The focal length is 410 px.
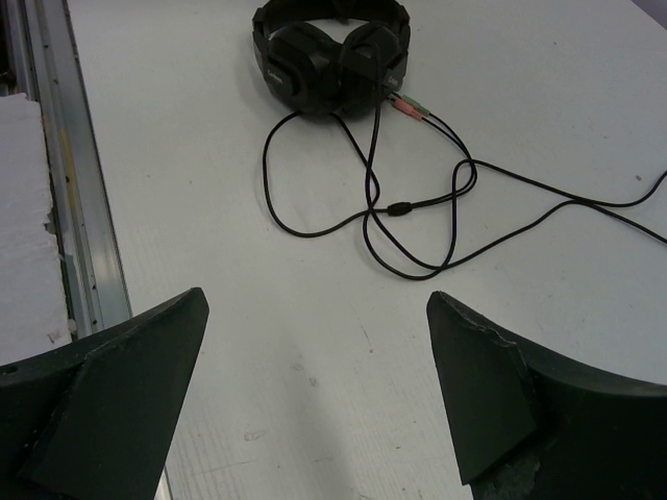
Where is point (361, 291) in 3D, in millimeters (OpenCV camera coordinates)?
(22, 28, 324)

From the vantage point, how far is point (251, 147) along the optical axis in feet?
1.26

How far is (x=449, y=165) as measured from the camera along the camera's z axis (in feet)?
1.28

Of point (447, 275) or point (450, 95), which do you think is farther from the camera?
point (450, 95)

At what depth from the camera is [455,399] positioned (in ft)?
0.39

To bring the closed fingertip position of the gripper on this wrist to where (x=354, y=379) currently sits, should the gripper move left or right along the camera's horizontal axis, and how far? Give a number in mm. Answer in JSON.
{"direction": "right", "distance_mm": 21}

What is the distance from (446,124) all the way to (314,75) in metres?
0.14

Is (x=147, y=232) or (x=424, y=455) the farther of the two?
(x=147, y=232)

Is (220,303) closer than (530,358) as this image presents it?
No

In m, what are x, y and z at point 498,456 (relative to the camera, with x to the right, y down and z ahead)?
(0.036, 0.044, 0.089)

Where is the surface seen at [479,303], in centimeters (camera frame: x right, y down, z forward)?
(11.7, 3.8, 32.6)

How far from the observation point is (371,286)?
12.83 inches

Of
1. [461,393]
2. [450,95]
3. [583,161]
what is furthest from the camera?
[450,95]

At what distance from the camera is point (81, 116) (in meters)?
0.40

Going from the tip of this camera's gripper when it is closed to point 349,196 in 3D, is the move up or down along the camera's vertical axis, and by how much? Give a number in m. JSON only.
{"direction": "up", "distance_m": 0.070}

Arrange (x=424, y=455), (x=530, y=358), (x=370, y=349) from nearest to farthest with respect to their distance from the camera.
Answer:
(x=530, y=358) < (x=424, y=455) < (x=370, y=349)

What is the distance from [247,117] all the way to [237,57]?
0.298 feet

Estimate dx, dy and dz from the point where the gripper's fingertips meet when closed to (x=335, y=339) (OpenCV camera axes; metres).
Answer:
(0.007, 0.045, 0.154)

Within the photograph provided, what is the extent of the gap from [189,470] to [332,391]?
0.10m

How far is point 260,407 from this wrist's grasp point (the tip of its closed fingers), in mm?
160

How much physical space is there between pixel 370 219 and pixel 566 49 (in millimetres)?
362

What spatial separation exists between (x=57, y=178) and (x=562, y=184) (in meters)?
0.47

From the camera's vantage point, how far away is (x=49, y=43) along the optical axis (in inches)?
17.93

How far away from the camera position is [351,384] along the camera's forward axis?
0.948 ft

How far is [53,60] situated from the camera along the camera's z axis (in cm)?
44.0

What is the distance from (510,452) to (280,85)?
375 millimetres

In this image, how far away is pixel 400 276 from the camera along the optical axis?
331mm
